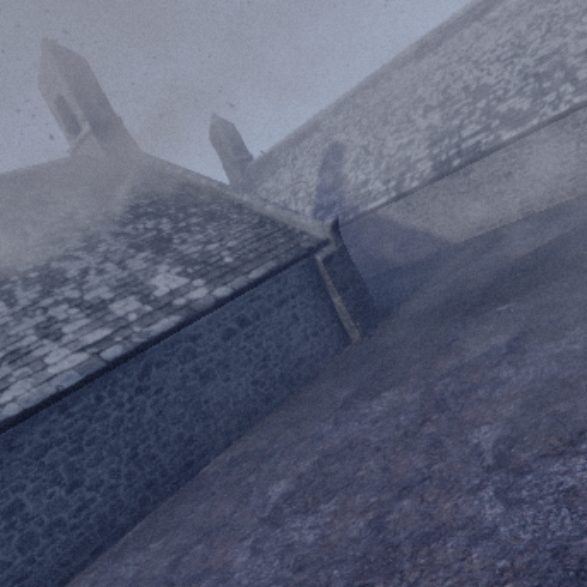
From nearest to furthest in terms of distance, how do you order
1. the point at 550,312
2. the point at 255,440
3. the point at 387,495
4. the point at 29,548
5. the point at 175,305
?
the point at 387,495 → the point at 29,548 → the point at 550,312 → the point at 255,440 → the point at 175,305

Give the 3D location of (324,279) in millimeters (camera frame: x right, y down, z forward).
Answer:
(846, -370, 15051)

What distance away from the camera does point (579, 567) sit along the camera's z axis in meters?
4.28

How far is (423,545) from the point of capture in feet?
18.0

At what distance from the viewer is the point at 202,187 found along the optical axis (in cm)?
1735

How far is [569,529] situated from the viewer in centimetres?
471

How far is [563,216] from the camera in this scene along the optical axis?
17.2 meters

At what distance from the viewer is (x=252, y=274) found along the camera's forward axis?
13.5 m

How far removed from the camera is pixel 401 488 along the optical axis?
6708 millimetres

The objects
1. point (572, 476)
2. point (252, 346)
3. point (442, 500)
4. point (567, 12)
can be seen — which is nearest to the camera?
point (572, 476)

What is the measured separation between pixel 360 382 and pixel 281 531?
4.77m

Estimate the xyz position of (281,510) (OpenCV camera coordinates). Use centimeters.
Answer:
(-17, 308, 774)

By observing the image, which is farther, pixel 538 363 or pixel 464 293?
pixel 464 293

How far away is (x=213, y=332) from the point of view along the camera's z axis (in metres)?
12.3

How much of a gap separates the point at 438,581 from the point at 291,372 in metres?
8.78

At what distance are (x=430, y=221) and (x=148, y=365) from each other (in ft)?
51.2

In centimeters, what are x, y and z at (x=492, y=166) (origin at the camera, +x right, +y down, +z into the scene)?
(753, -480, 2075)

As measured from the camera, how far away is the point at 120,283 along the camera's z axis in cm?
1260

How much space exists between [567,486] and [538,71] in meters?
19.1

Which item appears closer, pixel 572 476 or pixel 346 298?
pixel 572 476

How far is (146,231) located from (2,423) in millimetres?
6918

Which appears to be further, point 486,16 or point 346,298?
point 486,16

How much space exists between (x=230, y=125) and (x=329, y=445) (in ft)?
104
